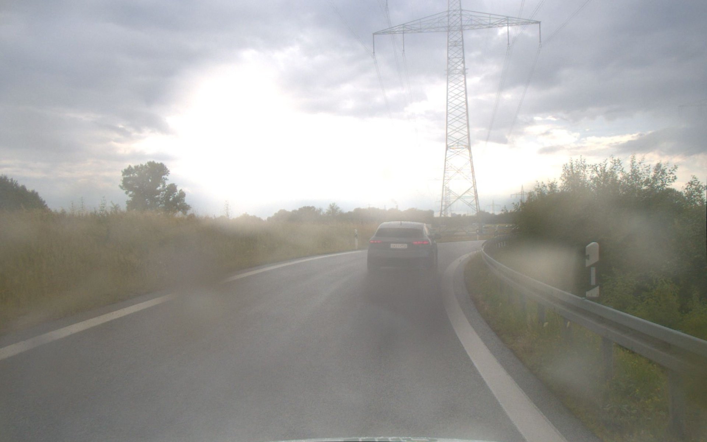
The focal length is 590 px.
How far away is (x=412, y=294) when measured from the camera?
46.8ft

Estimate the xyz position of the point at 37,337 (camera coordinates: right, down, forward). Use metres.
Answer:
(-3.92, 1.39, 7.22)

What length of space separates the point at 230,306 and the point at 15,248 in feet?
25.5

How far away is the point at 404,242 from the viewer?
14368 millimetres

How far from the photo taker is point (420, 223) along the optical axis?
14410 mm

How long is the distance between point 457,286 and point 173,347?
8.88 metres

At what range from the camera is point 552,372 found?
6190 mm

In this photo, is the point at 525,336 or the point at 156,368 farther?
the point at 525,336

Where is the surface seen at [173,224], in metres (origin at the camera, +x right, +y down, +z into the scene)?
(-8.76, 0.32, 28.03)

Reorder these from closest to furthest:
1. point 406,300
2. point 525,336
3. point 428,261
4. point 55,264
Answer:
1. point 525,336
2. point 406,300
3. point 428,261
4. point 55,264

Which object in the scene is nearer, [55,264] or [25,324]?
[25,324]

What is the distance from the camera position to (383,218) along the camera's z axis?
14.5 meters

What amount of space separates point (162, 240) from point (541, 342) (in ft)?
65.7

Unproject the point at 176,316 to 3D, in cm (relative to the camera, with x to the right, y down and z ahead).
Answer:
(-279, 145, 910)

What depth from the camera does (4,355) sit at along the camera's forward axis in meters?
6.34

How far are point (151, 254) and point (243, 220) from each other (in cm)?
1470

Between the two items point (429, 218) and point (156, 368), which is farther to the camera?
point (429, 218)

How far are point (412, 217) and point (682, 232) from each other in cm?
605

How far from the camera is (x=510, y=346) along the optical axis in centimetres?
755

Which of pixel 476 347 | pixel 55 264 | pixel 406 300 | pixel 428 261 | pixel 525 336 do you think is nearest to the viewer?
pixel 476 347

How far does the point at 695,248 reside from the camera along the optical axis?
41.1 ft

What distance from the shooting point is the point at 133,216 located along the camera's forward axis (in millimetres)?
25690

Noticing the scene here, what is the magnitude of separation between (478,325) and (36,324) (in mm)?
6410
